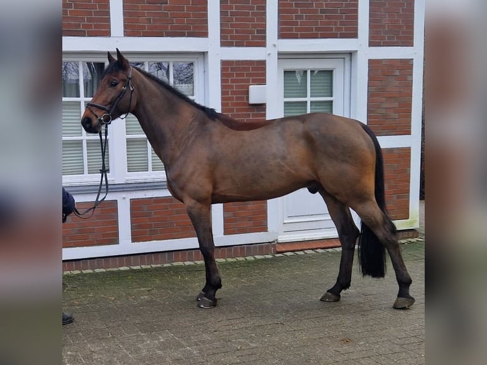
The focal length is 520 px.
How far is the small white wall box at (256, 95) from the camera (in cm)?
606.2
